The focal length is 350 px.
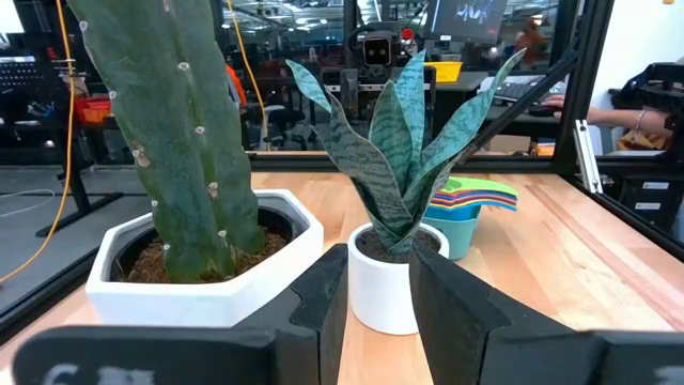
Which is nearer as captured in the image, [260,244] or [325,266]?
[325,266]

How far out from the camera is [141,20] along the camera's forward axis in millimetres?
154

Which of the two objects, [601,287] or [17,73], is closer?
[601,287]

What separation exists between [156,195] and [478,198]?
1.233 ft

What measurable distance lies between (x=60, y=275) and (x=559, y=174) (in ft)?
2.760

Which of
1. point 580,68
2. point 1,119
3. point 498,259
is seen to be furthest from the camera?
point 1,119

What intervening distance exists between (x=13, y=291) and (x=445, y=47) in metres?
2.132

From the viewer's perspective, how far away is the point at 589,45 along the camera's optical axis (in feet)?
2.004

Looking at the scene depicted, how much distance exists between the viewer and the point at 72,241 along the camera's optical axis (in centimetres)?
204.8

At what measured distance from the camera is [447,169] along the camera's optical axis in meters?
0.281

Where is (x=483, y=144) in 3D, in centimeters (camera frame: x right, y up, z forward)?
(28.2, 10.4, 70.1)

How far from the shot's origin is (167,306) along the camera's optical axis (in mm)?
167

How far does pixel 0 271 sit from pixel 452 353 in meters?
2.514

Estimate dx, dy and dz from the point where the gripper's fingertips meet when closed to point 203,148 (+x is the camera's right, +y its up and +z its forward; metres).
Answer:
(-0.084, 0.044, 0.071)

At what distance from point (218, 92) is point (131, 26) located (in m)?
0.049

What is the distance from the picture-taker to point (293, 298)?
2.71 inches

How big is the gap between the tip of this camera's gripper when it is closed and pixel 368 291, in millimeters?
216

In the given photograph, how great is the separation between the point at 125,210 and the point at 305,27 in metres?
2.220

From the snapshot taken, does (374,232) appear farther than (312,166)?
No

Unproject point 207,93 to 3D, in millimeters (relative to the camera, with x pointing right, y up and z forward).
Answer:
(-73, 54, 182)

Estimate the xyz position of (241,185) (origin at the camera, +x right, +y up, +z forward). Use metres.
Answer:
(-0.065, 0.007, 0.216)

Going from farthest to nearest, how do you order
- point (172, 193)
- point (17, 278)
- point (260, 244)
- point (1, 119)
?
point (1, 119) → point (17, 278) → point (260, 244) → point (172, 193)

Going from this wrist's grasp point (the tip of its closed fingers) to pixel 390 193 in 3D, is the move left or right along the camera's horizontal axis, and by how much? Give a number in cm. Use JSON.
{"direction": "right", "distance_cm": 2.5}

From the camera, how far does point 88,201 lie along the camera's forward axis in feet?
8.154

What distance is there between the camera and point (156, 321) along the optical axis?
17.2 cm

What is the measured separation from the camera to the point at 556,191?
0.628m

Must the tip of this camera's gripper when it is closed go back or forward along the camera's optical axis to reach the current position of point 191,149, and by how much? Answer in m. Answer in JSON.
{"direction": "forward", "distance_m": 0.068}
